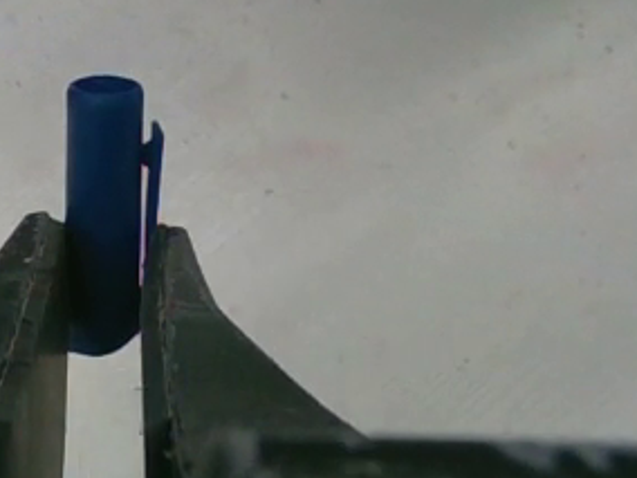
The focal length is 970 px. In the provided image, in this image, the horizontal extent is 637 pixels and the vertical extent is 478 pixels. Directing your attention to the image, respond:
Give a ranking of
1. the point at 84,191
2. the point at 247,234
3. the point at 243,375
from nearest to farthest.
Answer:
the point at 243,375, the point at 84,191, the point at 247,234

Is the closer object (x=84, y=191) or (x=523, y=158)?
(x=84, y=191)

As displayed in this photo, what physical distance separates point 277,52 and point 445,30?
0.208ft

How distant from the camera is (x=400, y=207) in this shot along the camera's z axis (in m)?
0.366

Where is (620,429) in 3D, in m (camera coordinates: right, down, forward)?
(0.101, 0.064, 0.366)

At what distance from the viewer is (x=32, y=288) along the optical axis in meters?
0.109

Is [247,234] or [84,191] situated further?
[247,234]

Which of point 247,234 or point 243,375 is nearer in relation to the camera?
point 243,375

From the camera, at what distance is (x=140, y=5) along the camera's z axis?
365 mm

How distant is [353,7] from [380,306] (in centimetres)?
11.2

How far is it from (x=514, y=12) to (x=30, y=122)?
0.188 metres

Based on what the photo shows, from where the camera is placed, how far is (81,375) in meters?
0.354

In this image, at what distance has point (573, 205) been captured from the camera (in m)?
0.371

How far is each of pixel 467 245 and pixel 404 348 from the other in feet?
0.143

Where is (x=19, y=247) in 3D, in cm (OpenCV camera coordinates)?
(-3.9, 0.1, 12.3)

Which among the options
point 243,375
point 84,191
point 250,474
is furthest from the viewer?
point 84,191

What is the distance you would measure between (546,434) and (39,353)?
0.948 ft

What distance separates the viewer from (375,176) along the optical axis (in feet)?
1.203

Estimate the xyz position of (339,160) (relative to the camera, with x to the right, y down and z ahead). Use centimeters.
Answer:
(0.7, -2.9, 36.6)

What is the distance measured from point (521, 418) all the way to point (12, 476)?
297mm

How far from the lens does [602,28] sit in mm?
376

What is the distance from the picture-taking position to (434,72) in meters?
0.371

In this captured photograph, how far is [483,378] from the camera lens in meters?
0.364
